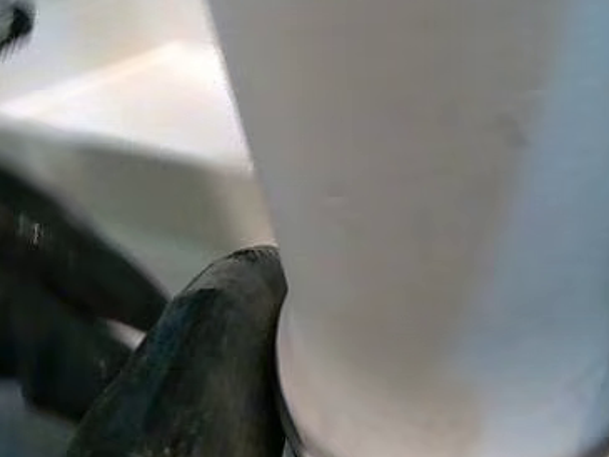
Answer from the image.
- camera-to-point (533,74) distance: 52 mm
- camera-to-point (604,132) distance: 55 mm
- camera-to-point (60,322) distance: 122 mm
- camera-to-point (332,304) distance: 67 mm
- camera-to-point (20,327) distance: 118 mm
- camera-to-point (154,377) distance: 68 mm
